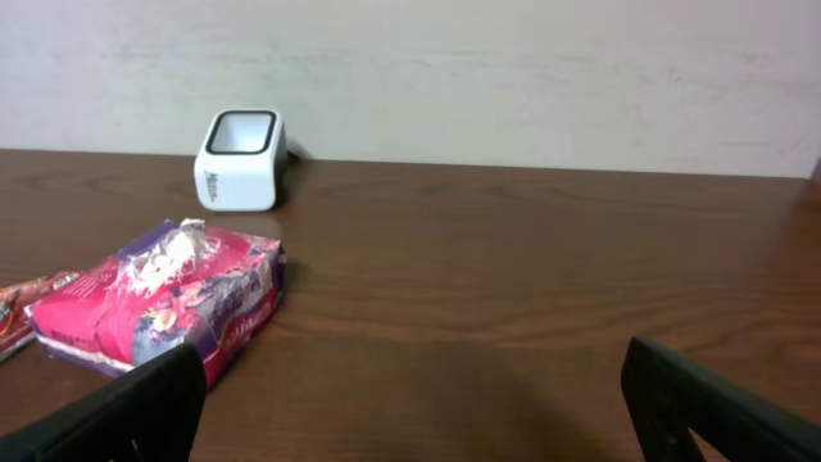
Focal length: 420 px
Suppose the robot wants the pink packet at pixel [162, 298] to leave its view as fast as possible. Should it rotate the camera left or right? right
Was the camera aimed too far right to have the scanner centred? yes
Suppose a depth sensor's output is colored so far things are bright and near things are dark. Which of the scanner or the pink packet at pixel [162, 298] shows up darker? the pink packet
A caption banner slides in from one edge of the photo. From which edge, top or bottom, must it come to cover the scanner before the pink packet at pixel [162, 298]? top
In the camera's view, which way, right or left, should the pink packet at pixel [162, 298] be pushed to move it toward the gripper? right
